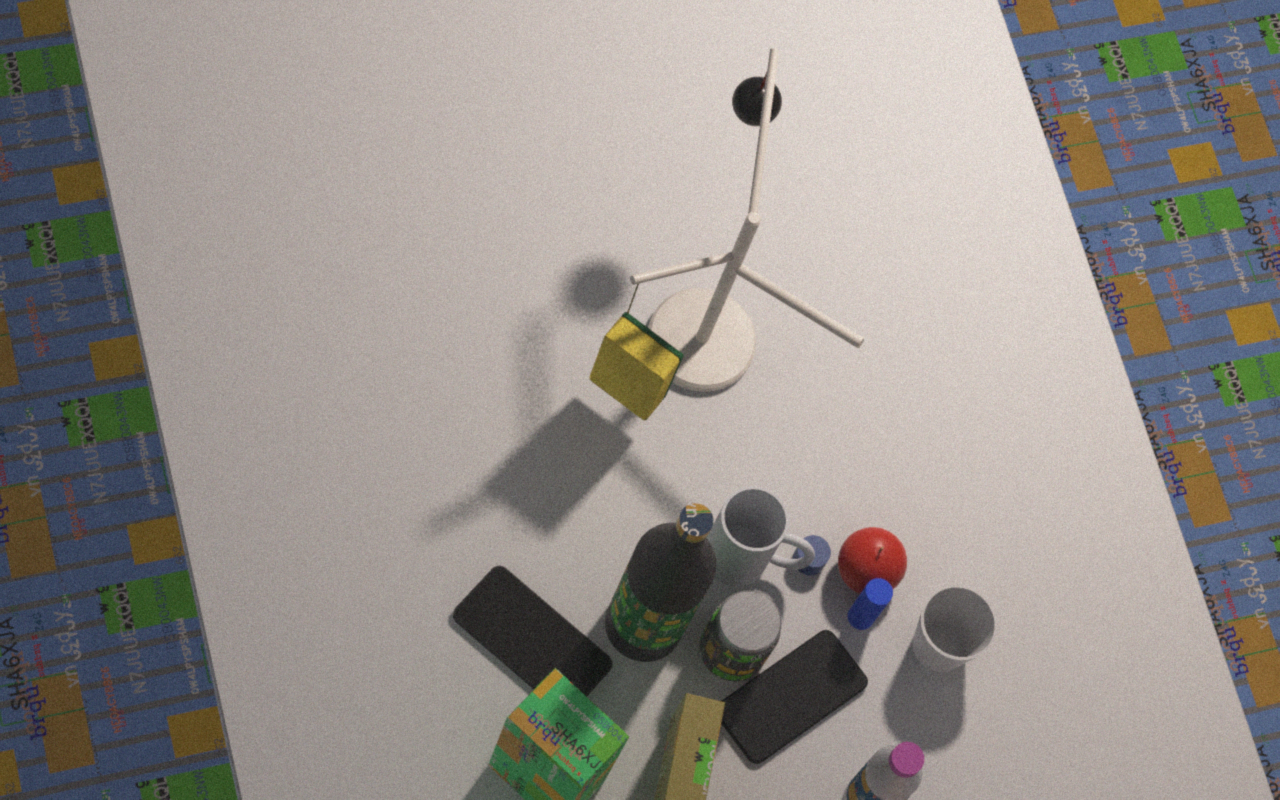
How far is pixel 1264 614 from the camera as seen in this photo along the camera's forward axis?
369.4 centimetres

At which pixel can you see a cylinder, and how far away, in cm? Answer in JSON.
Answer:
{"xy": [820, 555], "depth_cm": 268.3}

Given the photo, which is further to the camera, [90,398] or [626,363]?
[90,398]

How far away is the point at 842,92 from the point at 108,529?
1170mm

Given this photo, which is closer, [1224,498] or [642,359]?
[642,359]

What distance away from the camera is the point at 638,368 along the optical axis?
8.523ft

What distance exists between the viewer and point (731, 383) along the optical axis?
108.56 inches

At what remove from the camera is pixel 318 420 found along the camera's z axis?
8.807 feet

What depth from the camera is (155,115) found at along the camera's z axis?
9.123ft

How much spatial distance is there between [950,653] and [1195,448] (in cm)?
119.0

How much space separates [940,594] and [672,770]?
12.76 inches

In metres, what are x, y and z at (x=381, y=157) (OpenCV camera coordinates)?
(-0.262, -0.246, 2.801)

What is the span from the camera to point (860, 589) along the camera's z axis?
8.744 ft

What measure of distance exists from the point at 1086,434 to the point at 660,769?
1.875 ft

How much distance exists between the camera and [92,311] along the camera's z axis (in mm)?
3605

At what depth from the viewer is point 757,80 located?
2.613 meters

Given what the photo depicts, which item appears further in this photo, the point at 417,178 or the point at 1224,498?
the point at 1224,498

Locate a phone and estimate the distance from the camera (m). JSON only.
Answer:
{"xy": [529, 633], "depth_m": 2.627}

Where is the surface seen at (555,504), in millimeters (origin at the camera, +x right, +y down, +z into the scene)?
(-82, 102, 2689)
